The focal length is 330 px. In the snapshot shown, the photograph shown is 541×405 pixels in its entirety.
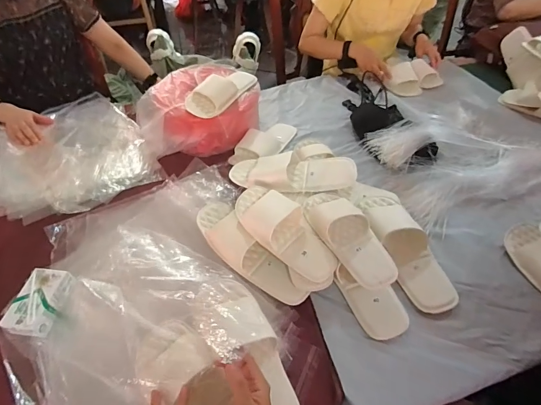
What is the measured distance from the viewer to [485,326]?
55.5 cm

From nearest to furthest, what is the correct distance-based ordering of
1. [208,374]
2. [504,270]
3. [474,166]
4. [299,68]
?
[208,374] → [504,270] → [474,166] → [299,68]

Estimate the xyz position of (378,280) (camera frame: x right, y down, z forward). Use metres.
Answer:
(0.181, 0.131, 0.559)

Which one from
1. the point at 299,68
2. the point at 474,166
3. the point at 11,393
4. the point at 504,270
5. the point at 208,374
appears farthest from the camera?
the point at 299,68

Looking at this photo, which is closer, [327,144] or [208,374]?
[208,374]

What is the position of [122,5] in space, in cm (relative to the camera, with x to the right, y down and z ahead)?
(-90.1, -120.4, 203.6)

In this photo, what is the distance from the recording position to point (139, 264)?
1.903 ft

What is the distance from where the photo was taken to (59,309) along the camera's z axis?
58.0 centimetres

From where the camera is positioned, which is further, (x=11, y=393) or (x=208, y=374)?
(x=11, y=393)

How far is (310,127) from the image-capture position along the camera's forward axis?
36.73 inches

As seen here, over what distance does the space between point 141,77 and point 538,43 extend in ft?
4.114

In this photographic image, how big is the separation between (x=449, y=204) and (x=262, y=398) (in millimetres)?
542

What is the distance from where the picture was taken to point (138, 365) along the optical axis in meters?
0.506

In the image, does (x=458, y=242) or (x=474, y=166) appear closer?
(x=458, y=242)

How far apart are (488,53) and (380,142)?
697mm

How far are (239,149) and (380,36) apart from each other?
2.312ft

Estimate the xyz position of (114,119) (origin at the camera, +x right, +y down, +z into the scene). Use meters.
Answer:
(-0.432, -0.232, 0.926)

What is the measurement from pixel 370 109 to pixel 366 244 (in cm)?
47.7

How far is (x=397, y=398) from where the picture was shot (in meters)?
0.504

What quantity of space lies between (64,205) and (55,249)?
0.306 feet

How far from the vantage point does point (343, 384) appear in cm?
51.5

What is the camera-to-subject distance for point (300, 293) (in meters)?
0.608

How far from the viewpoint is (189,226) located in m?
0.666
